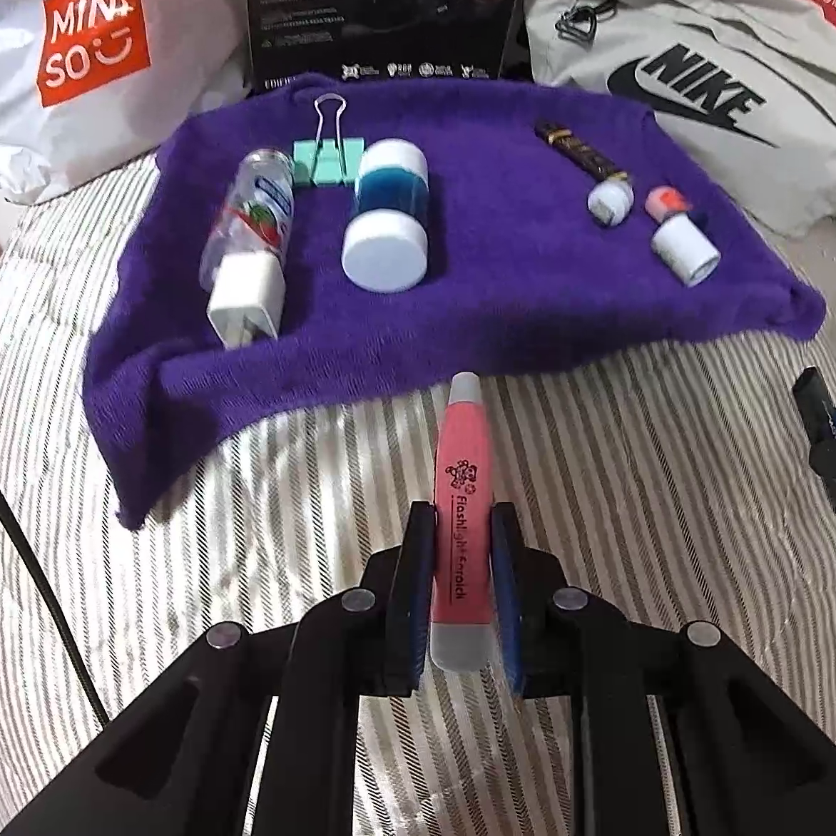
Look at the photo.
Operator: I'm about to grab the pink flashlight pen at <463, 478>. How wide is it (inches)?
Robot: 0.6 in
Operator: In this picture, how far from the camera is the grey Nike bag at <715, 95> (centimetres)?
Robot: 22.8 cm
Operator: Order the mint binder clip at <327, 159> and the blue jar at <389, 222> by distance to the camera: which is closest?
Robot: the blue jar
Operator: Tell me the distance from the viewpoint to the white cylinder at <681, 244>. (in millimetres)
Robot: 204 mm
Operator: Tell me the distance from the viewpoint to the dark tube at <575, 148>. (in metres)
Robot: 0.255 m
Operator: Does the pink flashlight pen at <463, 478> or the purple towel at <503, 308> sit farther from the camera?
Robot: the purple towel
